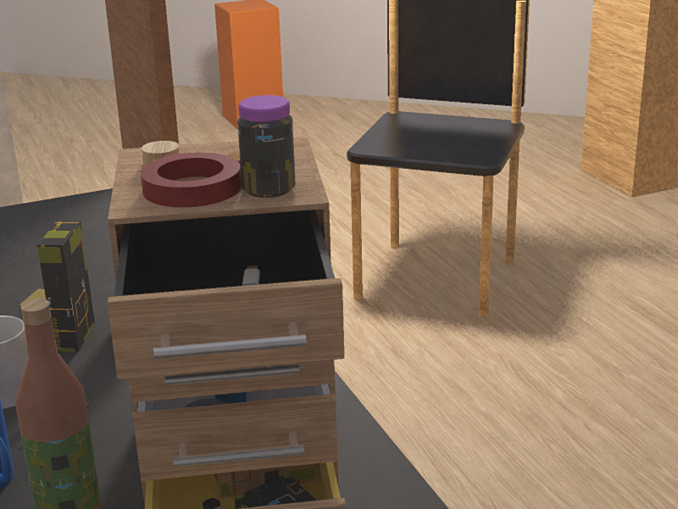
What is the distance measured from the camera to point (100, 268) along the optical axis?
1.94 m

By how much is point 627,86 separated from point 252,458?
2930 millimetres

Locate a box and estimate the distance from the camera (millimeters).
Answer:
(67,284), 1615 millimeters

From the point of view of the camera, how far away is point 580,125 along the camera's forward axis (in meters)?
4.60

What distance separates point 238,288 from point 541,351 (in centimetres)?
198.1

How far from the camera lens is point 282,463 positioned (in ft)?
3.97

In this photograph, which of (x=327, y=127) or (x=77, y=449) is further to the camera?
(x=327, y=127)

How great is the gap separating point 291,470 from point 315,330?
0.34 metres

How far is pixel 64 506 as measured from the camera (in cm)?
122.4

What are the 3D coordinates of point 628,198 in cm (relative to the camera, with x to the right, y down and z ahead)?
(103.9, -20.2, 384.3)

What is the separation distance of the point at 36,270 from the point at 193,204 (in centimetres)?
85.4

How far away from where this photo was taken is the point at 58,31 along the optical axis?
543.3 cm

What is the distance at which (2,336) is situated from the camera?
157.1 cm

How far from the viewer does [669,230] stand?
3578 mm

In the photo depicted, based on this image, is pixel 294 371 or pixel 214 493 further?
pixel 214 493

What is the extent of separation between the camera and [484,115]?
4.75 meters

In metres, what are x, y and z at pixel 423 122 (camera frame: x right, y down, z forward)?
(0.254, -0.396, 3.220)

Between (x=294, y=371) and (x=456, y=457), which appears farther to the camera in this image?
(x=456, y=457)
